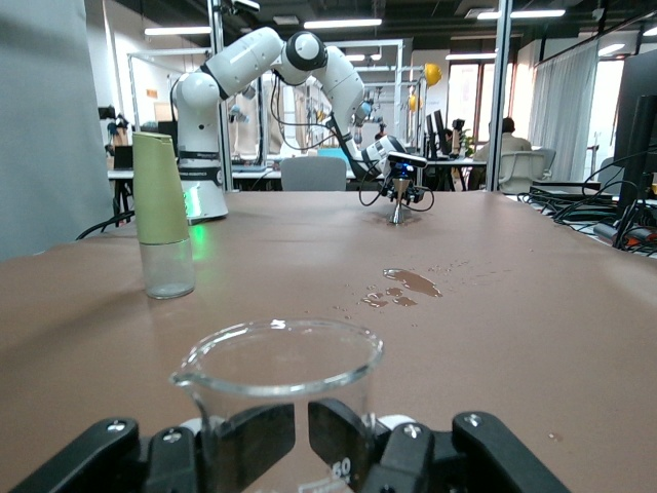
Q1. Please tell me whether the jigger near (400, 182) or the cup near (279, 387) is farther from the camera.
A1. That would be the jigger.

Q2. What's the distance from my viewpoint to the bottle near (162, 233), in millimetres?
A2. It's 555 mm away.

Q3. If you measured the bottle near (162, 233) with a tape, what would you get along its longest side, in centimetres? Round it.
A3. It's 23 cm long.

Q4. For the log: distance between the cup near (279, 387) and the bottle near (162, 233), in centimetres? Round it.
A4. Roughly 51 cm in a straight line.

